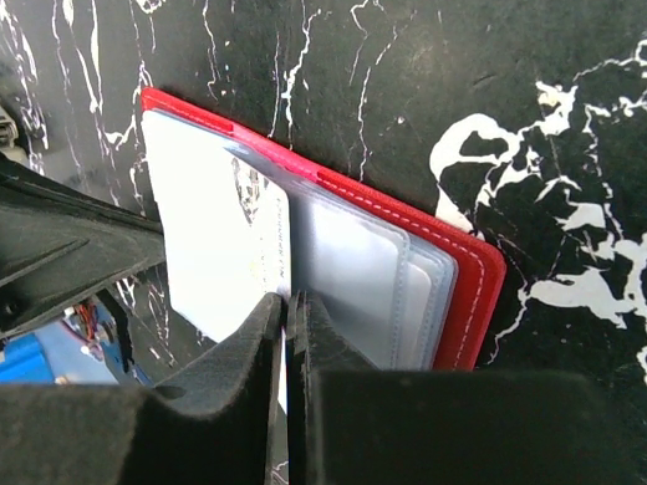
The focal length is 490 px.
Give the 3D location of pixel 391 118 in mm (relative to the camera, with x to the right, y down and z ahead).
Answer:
(16, -30, 120)

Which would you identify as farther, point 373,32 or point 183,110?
point 183,110

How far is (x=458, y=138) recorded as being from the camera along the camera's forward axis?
109 millimetres

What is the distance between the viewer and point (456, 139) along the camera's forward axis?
110 millimetres

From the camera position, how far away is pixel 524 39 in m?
0.09

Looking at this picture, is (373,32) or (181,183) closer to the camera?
(373,32)

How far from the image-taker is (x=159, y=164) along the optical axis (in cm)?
19.4

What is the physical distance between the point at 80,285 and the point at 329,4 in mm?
170

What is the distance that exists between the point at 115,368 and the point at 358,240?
14.11 inches

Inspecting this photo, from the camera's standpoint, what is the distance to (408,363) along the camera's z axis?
0.13 metres

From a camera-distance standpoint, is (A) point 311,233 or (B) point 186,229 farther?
(B) point 186,229

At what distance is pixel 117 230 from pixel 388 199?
136mm

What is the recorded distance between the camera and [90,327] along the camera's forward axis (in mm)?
400

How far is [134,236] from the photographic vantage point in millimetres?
216

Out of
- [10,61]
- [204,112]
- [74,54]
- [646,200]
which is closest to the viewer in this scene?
[646,200]

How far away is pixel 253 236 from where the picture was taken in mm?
163

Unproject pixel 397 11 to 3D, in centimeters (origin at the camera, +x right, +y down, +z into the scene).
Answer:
(1.6, -5.1, 10.8)

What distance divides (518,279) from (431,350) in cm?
2.9

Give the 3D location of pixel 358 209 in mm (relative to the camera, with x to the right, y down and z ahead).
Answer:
(9, -9, 131)

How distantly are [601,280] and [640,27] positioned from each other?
4.6cm

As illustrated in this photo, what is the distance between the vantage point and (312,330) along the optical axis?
10.6 cm

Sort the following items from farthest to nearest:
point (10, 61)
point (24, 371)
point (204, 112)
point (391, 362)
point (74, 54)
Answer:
point (24, 371) → point (10, 61) → point (74, 54) → point (204, 112) → point (391, 362)

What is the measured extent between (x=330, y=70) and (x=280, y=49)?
0.02 metres
